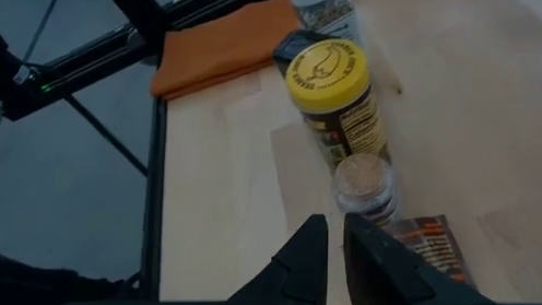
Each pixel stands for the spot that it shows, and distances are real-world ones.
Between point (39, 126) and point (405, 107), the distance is 2.428 m.
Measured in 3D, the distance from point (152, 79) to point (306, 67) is 0.299 m.
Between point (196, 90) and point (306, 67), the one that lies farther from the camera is point (196, 90).
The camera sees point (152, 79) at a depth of 0.453 m.
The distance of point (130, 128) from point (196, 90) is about 1.447 m.
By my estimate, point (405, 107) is 0.298 m from the camera.
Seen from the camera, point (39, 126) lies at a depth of 2.216 m.
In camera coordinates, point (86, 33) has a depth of 2.648 m.
